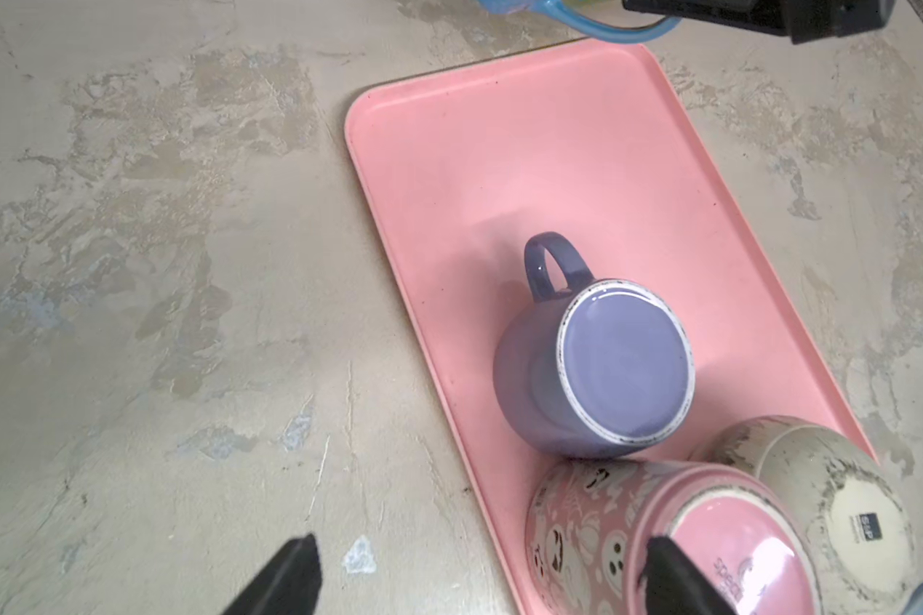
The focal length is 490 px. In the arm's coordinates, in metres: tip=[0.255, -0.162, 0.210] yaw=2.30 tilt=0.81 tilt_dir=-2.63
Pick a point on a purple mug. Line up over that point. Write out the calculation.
Purple mug: at (593, 354)
Spot straight below the gripper: (395, 450)
Error right in the image ≈ 0.085 m
Error up in the image ≈ 0.042 m
Image right, in the arm's axes = (cos(yaw), sin(yaw)) = (cos(2.30), sin(2.30)) = (-0.666, 0.746)
Image up, in the arm's axes = (-sin(yaw), cos(yaw)) = (-0.746, -0.666)
Move = error right × image right + error up × image up = 0.085 × (-0.666, 0.746) + 0.042 × (-0.746, -0.666) = (-0.088, 0.035) m
Goal = tip + move = (0.255, -0.162) + (-0.088, 0.035) = (0.167, -0.127) m
Length of the move = √((-0.088)² + 0.035²) = 0.095 m
Lined up before the move (within 0.02 m)? 0.095 ≥ 0.02, so no
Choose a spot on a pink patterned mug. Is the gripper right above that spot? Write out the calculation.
Pink patterned mug: at (604, 505)
Spot straight below the gripper: (395, 450)
Error right in the image ≈ 0.084 m
Error up in the image ≈ -0.019 m
Image right, in the arm's axes = (cos(yaw), sin(yaw)) = (cos(2.30), sin(2.30)) = (-0.666, 0.746)
Image up, in the arm's axes = (-sin(yaw), cos(yaw)) = (-0.746, -0.666)
Move = error right × image right + error up × image up = 0.084 × (-0.666, 0.746) + (-0.019) × (-0.746, -0.666) = (-0.042, 0.075) m
Goal = tip + move = (0.255, -0.162) + (-0.042, 0.075) = (0.213, -0.087) m
Length of the move = √((-0.042)² + 0.075²) = 0.086 m
Lined up (within 0.02 m)? 0.086 ≥ 0.02, so no
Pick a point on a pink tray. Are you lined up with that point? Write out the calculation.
Pink tray: at (497, 151)
Spot straight below the gripper: (395, 450)
Error right in the image ≈ 0.064 m
Error up in the image ≈ 0.187 m
Image right, in the arm's axes = (cos(yaw), sin(yaw)) = (cos(2.30), sin(2.30)) = (-0.666, 0.746)
Image up, in the arm's axes = (-sin(yaw), cos(yaw)) = (-0.746, -0.666)
Move = error right × image right + error up × image up = 0.064 × (-0.666, 0.746) + 0.187 × (-0.746, -0.666) = (-0.182, -0.077) m
Goal = tip + move = (0.255, -0.162) + (-0.182, -0.077) = (0.073, -0.239) m
Length of the move = √((-0.182)² + (-0.077)²) = 0.198 m
Lined up (within 0.02 m)? 0.198 ≥ 0.02, so no
